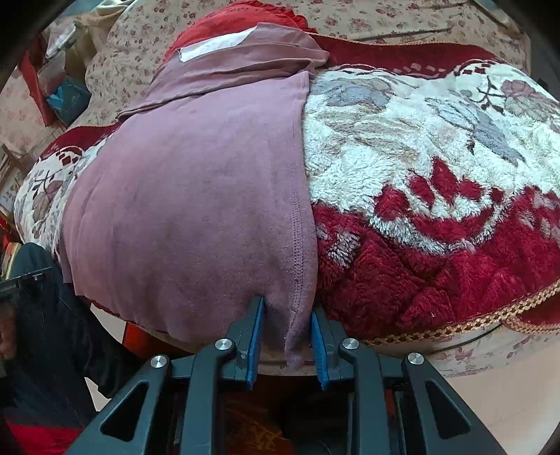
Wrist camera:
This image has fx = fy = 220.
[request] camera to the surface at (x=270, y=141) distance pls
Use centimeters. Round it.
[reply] The camera is 15cm from the surface at (x=270, y=141).
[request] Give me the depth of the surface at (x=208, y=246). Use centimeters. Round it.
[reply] Roughly 13cm.
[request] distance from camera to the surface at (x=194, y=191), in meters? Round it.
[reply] I'd say 0.15m.
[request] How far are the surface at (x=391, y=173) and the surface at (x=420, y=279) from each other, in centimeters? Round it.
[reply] They're about 7cm apart.
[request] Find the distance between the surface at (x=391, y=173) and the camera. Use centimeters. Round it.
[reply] Estimated at 12cm.
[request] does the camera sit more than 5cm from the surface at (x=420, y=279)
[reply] Yep
